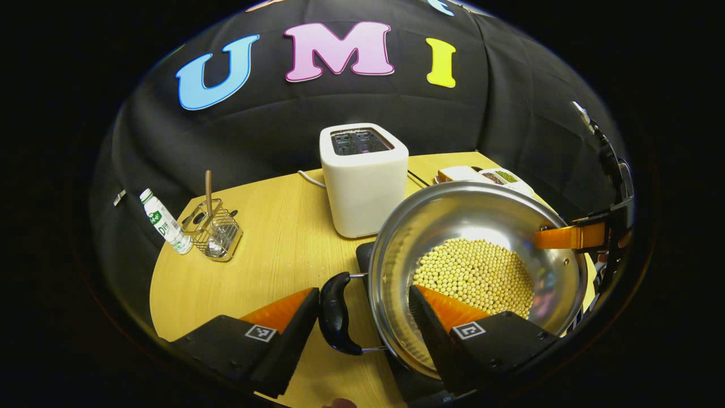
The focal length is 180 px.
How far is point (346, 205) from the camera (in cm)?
26.5
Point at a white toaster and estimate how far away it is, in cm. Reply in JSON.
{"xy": [363, 178], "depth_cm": 23.5}
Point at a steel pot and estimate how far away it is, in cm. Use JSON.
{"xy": [481, 226], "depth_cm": 22.4}
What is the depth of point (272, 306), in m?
0.099
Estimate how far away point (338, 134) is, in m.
0.337
